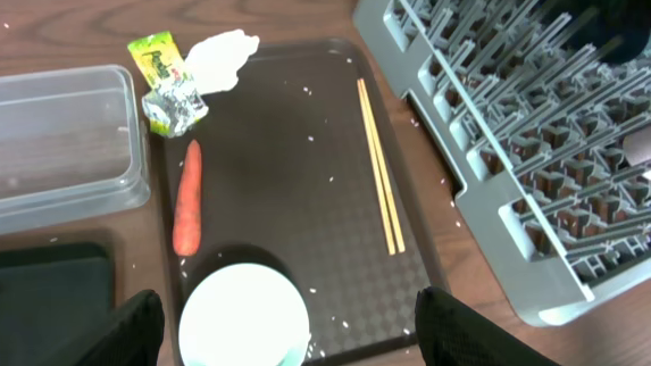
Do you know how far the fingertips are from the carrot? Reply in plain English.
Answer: The gap from the gripper tips to the carrot is around 31.7 cm.
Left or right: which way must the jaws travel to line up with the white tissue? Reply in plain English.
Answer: From the hand's current position, the white tissue is to the left.
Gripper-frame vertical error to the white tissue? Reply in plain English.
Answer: For the arm to point straight at the white tissue, its up/down shift in the gripper's own frame is 0.2 cm up.
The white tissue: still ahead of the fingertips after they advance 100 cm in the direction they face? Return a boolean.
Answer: false
